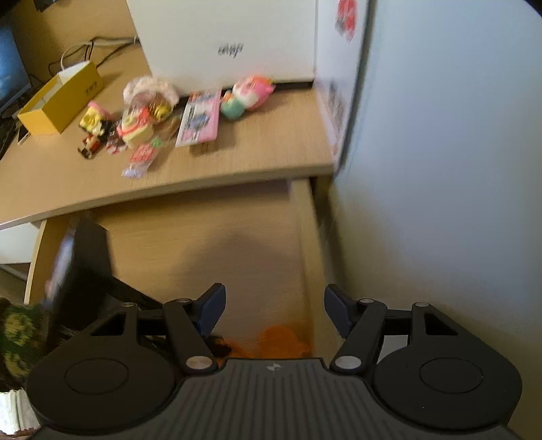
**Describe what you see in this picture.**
Your two black gripper fingers are in front of a light wooden surface holding a yellow box and several small colourful items, with a wood-coloured compartment below and a large pale panel on the right.

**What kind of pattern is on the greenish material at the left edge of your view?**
Mottled, camouflage-like patches

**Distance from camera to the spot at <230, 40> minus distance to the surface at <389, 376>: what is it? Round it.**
About 6 inches

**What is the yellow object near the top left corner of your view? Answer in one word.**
Box

